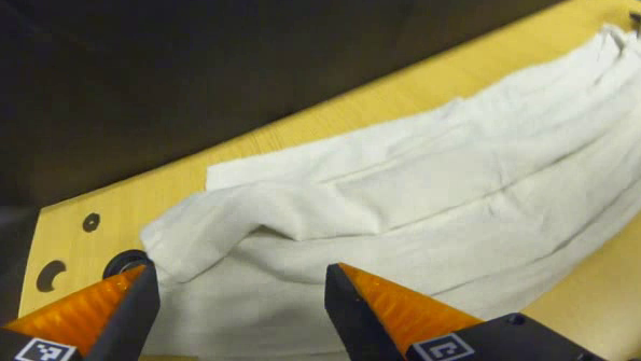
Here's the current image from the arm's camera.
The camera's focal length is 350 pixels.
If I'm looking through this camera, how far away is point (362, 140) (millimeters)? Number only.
310

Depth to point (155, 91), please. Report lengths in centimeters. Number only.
23.1

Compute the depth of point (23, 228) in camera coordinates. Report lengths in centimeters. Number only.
29.3

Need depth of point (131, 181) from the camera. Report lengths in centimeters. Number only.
32.1

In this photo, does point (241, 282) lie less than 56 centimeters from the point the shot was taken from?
yes

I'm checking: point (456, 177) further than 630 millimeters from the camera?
no

